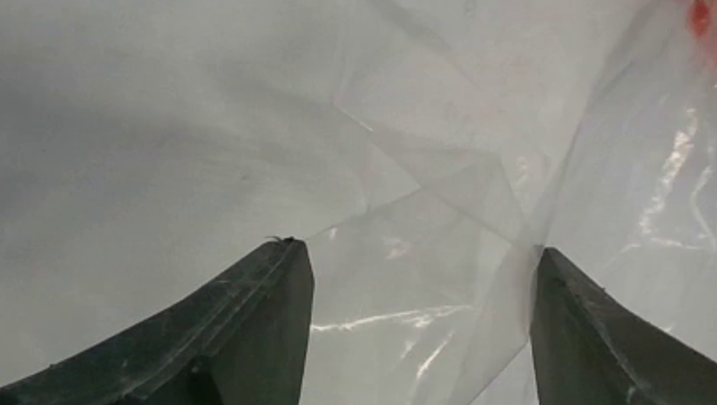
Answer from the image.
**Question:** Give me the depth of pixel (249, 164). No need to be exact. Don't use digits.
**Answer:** two hundred one millimetres

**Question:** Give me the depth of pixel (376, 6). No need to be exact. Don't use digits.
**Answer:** two hundred three millimetres

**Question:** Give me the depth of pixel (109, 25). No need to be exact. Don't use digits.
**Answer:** one hundred sixty-five millimetres

